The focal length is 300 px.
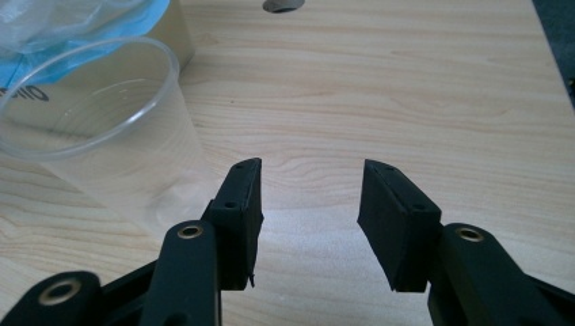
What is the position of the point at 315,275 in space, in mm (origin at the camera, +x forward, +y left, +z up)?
(152, -15, -58)

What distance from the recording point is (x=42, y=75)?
152mm

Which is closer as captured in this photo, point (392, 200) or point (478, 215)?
point (392, 200)

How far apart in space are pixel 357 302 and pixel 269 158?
10.4 centimetres

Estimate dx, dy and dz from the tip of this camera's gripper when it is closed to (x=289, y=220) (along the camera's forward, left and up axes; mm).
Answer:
(59, 7, -27)

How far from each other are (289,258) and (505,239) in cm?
11.2

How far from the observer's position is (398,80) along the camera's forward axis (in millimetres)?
236

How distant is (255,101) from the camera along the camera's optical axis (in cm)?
24.1

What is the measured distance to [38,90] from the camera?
157 mm

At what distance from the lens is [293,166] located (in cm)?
19.5

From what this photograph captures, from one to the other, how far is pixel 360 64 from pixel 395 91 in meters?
0.045

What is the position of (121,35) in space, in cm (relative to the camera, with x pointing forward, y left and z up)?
(18.2, 10.3, 7.9)

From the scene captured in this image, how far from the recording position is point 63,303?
0.164ft

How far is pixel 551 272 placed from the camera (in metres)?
0.140

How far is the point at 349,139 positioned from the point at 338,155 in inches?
0.64

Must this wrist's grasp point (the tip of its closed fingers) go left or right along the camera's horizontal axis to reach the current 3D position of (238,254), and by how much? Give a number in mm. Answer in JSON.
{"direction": "left", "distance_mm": 21}

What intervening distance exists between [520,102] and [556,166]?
0.056 meters

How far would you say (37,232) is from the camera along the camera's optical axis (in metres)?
0.187

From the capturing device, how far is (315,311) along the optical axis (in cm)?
14.1

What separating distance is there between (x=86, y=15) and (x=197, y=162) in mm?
104

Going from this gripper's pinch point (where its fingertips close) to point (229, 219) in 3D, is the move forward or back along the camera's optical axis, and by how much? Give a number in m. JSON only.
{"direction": "back", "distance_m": 0.040}

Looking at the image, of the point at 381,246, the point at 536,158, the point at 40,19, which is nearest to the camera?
the point at 381,246

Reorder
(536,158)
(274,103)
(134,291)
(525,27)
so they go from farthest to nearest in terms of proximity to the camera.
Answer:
1. (525,27)
2. (274,103)
3. (536,158)
4. (134,291)

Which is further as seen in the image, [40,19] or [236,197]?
[40,19]

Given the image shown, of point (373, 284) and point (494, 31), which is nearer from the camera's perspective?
point (373, 284)

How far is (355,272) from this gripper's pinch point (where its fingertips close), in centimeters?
6.7

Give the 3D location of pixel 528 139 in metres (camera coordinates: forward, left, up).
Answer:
(0.187, -0.155, 0.015)
